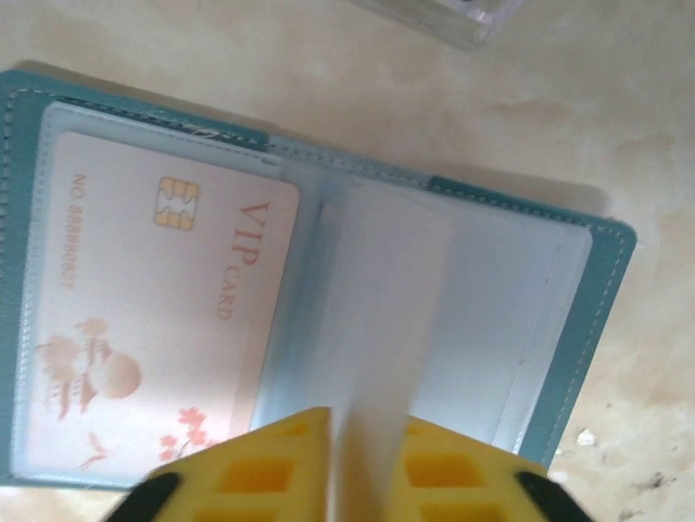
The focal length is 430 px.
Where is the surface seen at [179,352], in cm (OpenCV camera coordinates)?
(-4.1, 2.1, 10.4)

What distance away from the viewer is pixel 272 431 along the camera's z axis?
77 millimetres

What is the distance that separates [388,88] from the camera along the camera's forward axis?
10.8 cm

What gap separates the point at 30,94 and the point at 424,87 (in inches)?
3.58

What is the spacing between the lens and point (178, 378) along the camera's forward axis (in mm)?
106

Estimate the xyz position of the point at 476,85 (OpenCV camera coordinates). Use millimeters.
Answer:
(34, -47, 111)

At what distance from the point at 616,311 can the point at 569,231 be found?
35 mm

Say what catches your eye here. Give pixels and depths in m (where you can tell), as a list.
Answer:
- clear tray (456, 16)
- pink VIP card (163, 327): 0.102 m
- card holder (510, 315): 0.126 m
- pale leaf (381, 283)

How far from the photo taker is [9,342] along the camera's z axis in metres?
0.099

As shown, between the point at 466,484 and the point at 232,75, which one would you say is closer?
the point at 466,484

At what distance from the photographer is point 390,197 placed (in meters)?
0.107

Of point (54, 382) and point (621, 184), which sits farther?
point (621, 184)

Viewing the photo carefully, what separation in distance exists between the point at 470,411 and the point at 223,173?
0.329 feet

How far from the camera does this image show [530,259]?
12.3 centimetres

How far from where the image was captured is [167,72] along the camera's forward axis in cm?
9.8

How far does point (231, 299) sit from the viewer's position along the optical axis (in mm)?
104

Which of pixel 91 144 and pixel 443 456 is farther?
pixel 91 144

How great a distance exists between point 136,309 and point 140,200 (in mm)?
26
